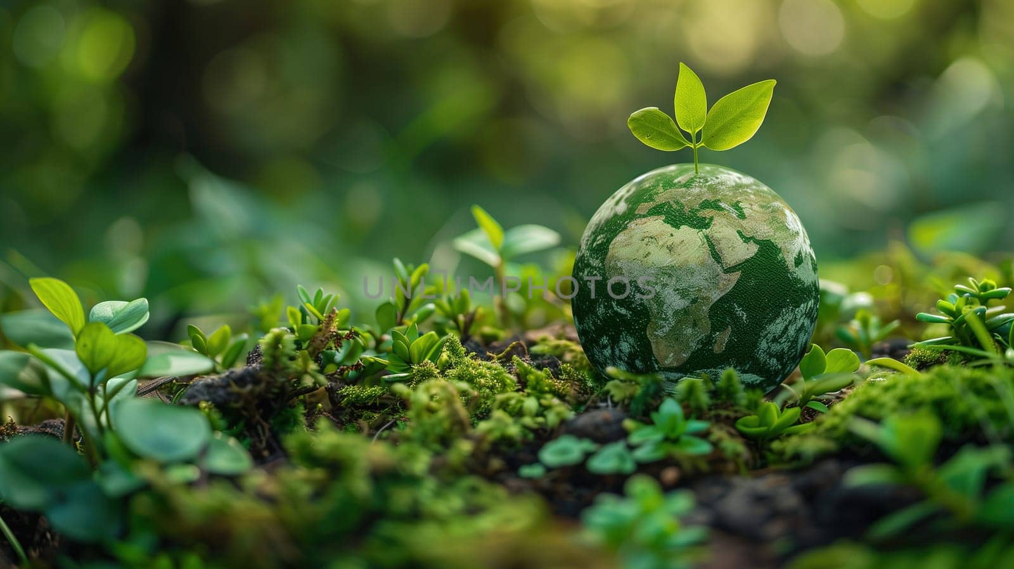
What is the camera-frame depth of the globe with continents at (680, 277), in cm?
71.3
